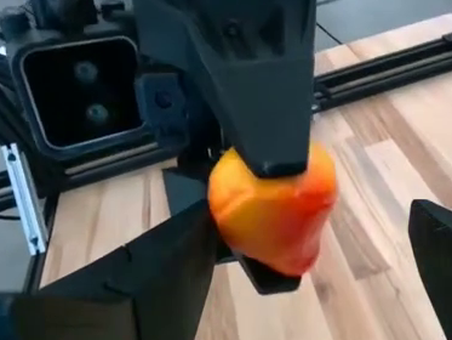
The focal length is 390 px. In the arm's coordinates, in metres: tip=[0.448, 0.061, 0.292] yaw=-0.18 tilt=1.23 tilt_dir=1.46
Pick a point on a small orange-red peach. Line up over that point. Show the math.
Small orange-red peach: pixel (270, 209)
Going straight down, the gripper lands at: (315, 214)
Offset right in the picture ~ -0.008 m
Offset up in the picture ~ -0.013 m
Picture right, in the arm's axes = (cos(yaw), sin(yaw)) = (cos(-0.18), sin(-0.18)) = (0.984, -0.179)
Picture up, in the arm's axes = (-sin(yaw), cos(yaw)) = (0.179, 0.984)
Move = offset right * picture right + offset up * picture up = -0.008 * (0.984, -0.179) + (-0.013) * (0.179, 0.984) = (-0.010, -0.011) m
Goal = tip + move = (0.448, 0.061) + (-0.010, -0.011) = (0.438, 0.050) m
Length of the move = sqrt((-0.010)**2 + (-0.011)**2) = 0.015 m
Already lined up (within 0.02 m)? 0.015 < 0.02, so yes
